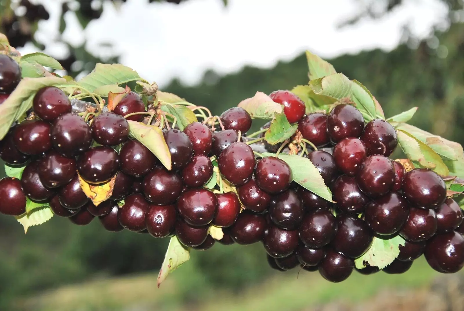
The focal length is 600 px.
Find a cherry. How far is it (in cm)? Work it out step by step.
Pixel: (70, 135)
Opposite edges: (61, 114), (79, 153)
Size in the image = sqrt((79 - 61)^2 + (153 - 114)^2) = 43 px
True size ≈ 2.4 cm
Distance = focal length * true size / size in the image = 600 * 2.4 / 43 = 33.5 cm
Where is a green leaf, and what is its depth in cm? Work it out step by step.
Pixel: (305, 175)
Opposite edges: (264, 152), (332, 200)
Size in the image = sqrt((332 - 264)^2 + (200 - 152)^2) = 83 px
True size ≈ 5.1 cm
Distance = focal length * true size / size in the image = 600 * 5.1 / 83 = 36.9 cm
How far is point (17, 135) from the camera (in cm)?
33.7
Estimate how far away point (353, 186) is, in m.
0.37
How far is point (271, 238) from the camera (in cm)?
38.7
